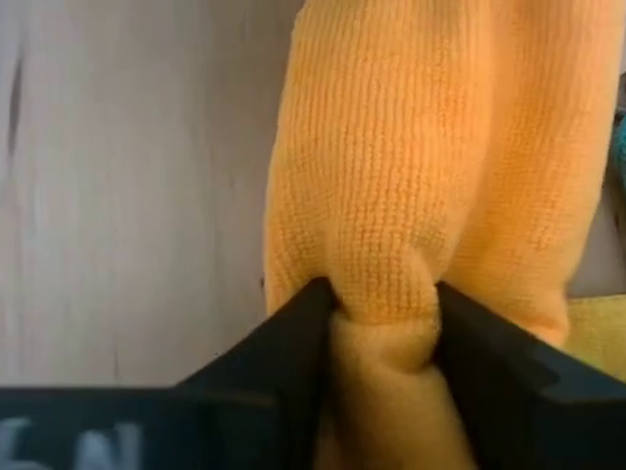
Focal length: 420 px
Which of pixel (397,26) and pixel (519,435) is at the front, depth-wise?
Pixel (519,435)
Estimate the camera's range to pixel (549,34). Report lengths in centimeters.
Approx. 10.2 cm
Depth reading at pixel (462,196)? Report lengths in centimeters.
Approx. 9.7 cm
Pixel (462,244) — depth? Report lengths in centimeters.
Approx. 10.5 cm
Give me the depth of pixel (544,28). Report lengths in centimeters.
Approx. 10.2 cm
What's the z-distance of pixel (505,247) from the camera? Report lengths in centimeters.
Approx. 10.2 cm
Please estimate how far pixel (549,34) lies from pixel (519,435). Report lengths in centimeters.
Approx. 9.5 cm
